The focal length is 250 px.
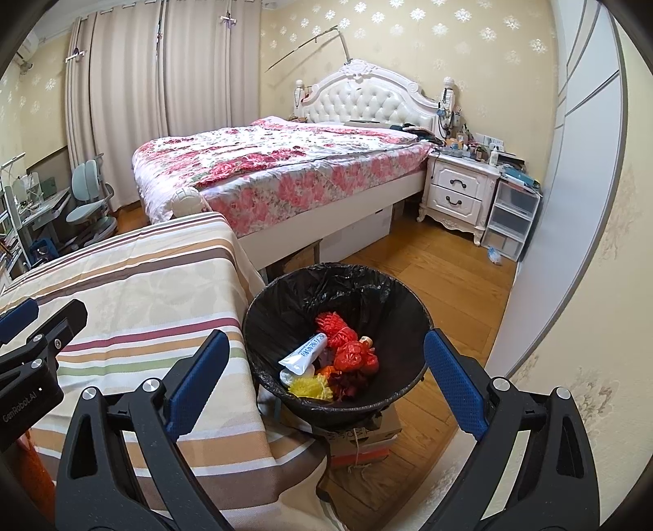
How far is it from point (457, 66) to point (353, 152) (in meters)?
1.460

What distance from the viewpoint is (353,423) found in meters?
0.293

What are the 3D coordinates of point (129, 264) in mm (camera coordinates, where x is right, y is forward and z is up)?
(-326, 320, -1)

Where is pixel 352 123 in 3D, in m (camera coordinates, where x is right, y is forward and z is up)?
(0.206, 1.888, 1.180)

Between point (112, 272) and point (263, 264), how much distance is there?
2.207ft

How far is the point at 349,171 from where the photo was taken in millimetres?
1081

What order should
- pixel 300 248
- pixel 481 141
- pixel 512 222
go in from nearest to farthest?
pixel 300 248 → pixel 512 222 → pixel 481 141

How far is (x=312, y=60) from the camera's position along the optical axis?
222.2 cm

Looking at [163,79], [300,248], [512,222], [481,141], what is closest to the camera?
[300,248]

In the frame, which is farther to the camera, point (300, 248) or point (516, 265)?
point (516, 265)

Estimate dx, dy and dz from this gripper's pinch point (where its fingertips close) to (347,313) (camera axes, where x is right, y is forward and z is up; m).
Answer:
(0.034, 0.309, -0.052)

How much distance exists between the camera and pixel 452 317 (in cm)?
106.4

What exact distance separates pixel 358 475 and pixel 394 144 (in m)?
1.626

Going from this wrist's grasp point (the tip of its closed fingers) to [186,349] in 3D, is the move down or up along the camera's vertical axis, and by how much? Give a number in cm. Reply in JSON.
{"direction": "down", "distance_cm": 4.8}

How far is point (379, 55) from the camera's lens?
173.6 centimetres

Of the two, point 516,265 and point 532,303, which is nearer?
point 532,303

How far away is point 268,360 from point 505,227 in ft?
5.763

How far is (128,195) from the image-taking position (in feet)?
6.866

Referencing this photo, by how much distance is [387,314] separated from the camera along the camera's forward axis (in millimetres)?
412

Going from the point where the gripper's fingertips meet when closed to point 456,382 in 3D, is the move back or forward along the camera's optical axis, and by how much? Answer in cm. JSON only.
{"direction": "back", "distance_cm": 5.4}

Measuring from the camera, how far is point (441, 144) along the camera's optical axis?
1.698 meters

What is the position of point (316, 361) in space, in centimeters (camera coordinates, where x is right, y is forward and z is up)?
(-1.9, 40.3, -16.5)

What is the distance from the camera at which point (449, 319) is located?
1055mm

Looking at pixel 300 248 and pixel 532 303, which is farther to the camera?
pixel 300 248

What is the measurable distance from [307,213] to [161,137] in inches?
93.50

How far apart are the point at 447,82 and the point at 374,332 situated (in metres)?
2.074

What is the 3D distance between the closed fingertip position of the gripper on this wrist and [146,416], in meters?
0.097
